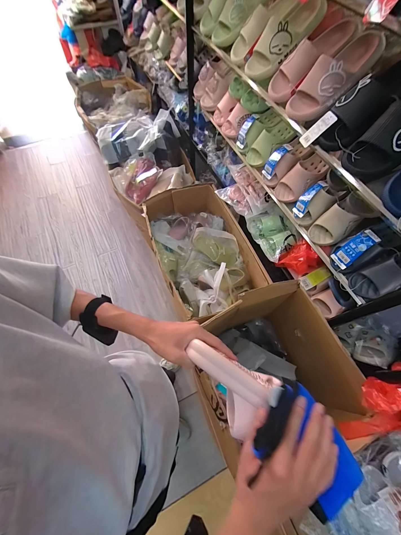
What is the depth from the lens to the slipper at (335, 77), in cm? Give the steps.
Opposite edges: (288, 117), (381, 32)
Actual span across the line of sight ~ 34.8 cm
Span in the image = sqrt((381 - 288)**2 + (117 - 32)**2) = 126 px
Focal length ~ 220 px
Depth = focal length * actual span / span in the image = 220 * 34.8 / 126 = 60.8 cm
